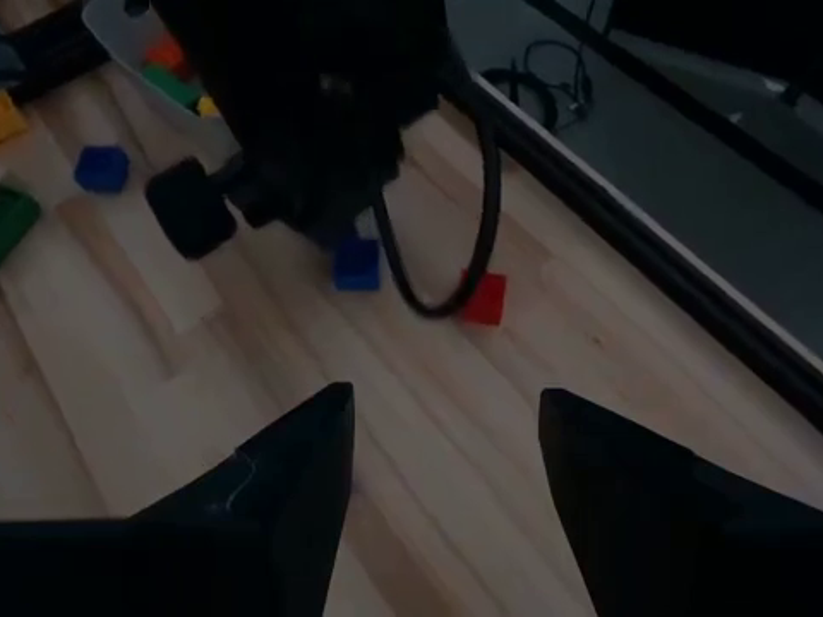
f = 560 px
gripper-frame offset to the small blue block at (105,160) (centimeters) ... left: 25, up: 1, forward: 37
the red block at (482,311) side-to-side offset (centimeters) ... right: 5
fingertip plane to the red block at (482,311) (centimeters) ... 26
